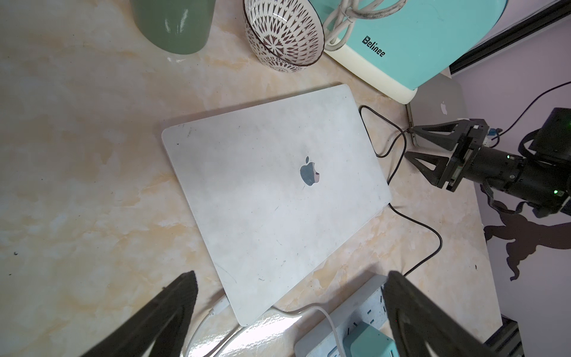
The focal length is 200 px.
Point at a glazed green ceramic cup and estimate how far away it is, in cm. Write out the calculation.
Position in the image: (175, 23)
Edge pixels: (138, 27), (210, 27)
Apparent span = 210 - 138 = 72 px
True span ~ 7.3 cm
Depth = focal length * true span / apparent span = 200 * 7.3 / 72 = 20.3 cm
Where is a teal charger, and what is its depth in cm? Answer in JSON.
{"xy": [365, 342], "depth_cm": 22.9}
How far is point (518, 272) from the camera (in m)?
0.543
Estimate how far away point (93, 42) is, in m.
0.194
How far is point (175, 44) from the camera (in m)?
0.218
